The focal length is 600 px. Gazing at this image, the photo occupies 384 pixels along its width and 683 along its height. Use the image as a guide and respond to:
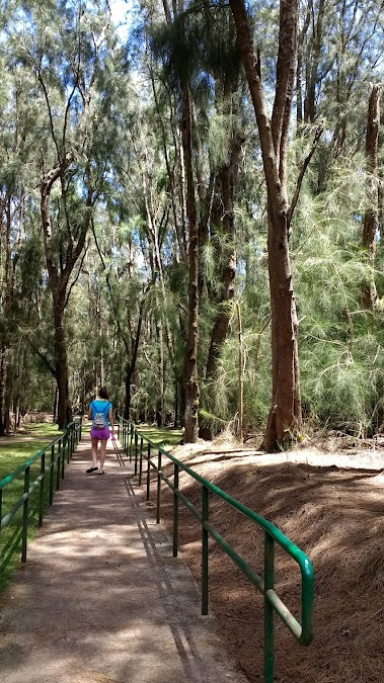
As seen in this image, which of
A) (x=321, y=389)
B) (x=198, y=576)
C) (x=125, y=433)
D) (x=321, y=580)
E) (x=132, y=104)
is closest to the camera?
(x=321, y=580)

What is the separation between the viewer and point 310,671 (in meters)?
3.04

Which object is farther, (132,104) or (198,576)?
(132,104)

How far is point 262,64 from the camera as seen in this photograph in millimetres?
15274

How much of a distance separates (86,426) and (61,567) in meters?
36.0

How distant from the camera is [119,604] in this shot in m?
4.00

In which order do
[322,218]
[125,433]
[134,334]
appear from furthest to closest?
[134,334] > [125,433] > [322,218]

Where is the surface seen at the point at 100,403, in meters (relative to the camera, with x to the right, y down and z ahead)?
(-1.57, 1.06, 10.37)

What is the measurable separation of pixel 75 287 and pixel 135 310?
8.17 meters

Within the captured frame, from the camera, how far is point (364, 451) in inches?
319

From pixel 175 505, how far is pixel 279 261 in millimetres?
4374

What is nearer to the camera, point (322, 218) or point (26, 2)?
point (322, 218)

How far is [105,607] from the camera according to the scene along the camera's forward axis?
3.94 m

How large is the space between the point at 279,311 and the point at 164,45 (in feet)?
15.1

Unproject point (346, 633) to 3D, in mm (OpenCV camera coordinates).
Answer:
(827, 1572, 3238)

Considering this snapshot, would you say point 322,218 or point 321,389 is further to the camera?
point 322,218

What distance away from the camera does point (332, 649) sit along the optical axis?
10.4 ft

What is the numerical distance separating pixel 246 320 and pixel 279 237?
4.73 metres

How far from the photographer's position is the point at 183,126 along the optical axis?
38.0 feet

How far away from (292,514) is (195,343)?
756cm

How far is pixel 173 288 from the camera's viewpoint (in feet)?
55.6

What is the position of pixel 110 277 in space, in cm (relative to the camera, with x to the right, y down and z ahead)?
(-396, -312, 2945)

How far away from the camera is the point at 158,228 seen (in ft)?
87.9
